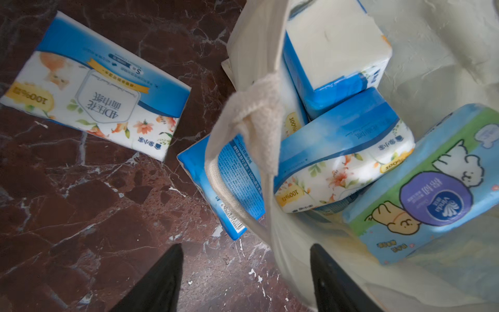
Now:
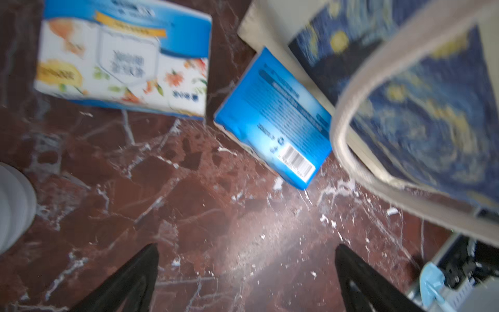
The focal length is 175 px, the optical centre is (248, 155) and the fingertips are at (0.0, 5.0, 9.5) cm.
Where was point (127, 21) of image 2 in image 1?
[116, 73]
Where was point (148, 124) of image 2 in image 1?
[105, 150]
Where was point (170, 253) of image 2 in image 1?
[82, 288]
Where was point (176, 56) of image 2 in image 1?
[151, 110]
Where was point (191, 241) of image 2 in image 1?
[111, 277]
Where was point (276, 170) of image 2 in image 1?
[219, 218]
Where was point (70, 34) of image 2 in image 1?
[58, 68]
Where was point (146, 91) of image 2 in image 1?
[113, 131]
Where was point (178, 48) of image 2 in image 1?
[155, 105]
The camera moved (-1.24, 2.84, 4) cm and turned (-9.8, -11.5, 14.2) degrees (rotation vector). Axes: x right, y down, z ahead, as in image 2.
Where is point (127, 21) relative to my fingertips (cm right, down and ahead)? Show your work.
Match in image 1: (116, 73)
Lens distortion: small
Corrected for the turn = (116, 73) rotated by (9.8, 11.5, -14.2) degrees = (139, 78)
Parallax in y = 78 - 21 = 57 px
Pixels from centre = 78 - 155 = -77 px
Depth = (focal length * move down - pixels from centre * move ahead) / parallax = (175 * 2.84 - (-77) * 4) / 57 = (497 - (-308)) / 57 = 805 / 57 = 14.1 cm
Right of the camera: about -9.8 cm
Down from the camera: about -10.1 cm
Offset = (right, down, depth) - fingertips = (-9.8, -10.1, 14.1) - (0.0, 5.0, 9.5) = (-9.8, -15.1, 4.6) cm
Would closing now pinch that exact spot? no
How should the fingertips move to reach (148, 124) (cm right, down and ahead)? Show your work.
Match in image 1: (105, 150)
Lens distortion: small, but non-square pixels can throw off triangulation
Estimated depth: about 21.9 cm
Right of the camera: about -12.6 cm
Down from the camera: about -3.6 cm
Offset = (right, down, depth) - fingertips = (-12.6, -3.6, 21.9) - (0.0, 5.0, 9.5) = (-12.6, -8.6, 12.4) cm
Would closing now pinch that exact spot? no
